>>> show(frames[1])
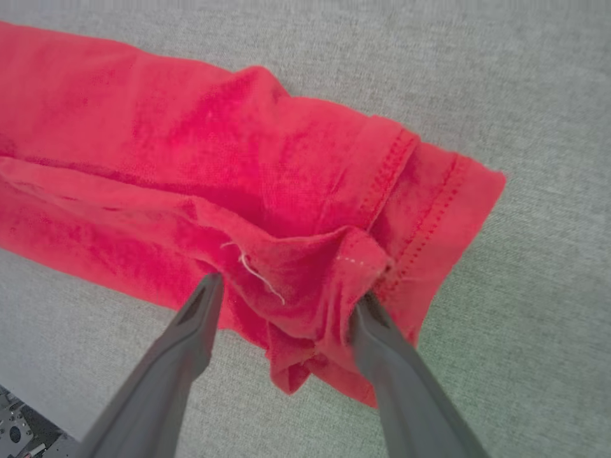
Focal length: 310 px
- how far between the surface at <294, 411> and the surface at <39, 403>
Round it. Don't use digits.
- Seventeen centimetres
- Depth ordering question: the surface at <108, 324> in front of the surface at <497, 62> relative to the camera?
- No
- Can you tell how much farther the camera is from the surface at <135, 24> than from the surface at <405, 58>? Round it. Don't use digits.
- Three centimetres
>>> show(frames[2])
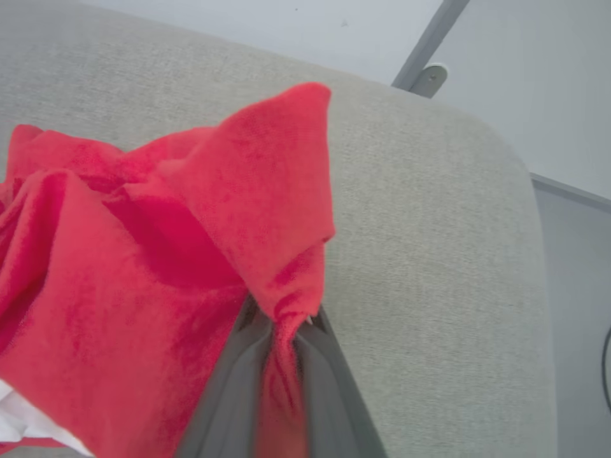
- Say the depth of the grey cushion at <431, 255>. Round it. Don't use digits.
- Twenty-five centimetres
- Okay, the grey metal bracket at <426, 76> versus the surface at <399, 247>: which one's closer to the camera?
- The surface at <399, 247>
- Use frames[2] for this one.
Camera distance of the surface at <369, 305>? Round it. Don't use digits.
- Twenty-two centimetres
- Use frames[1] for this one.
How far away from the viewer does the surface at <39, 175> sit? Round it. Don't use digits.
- Fifteen centimetres
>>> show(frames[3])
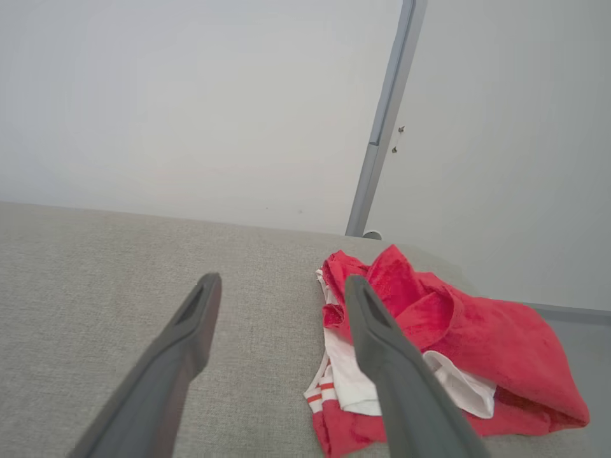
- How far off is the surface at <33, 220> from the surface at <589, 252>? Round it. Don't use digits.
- One hundred ten centimetres
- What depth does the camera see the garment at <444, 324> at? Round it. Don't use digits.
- Twenty-three centimetres
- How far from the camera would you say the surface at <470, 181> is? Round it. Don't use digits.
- Sixty-six centimetres
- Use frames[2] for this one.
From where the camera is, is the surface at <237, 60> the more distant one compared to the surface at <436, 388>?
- Yes
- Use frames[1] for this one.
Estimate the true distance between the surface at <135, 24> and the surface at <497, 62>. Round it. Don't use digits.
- Eighteen centimetres
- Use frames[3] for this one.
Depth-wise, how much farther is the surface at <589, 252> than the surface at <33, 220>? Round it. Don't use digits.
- Forty-four centimetres
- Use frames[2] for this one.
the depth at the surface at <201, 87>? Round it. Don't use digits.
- Twenty-five centimetres
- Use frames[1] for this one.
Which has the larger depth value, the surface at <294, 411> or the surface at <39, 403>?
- The surface at <39, 403>
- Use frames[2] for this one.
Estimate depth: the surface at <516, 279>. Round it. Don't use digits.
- Twenty-seven centimetres
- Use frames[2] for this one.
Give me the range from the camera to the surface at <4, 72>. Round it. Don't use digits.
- Twenty-one centimetres
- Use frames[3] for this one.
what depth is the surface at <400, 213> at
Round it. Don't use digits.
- Sixty-nine centimetres
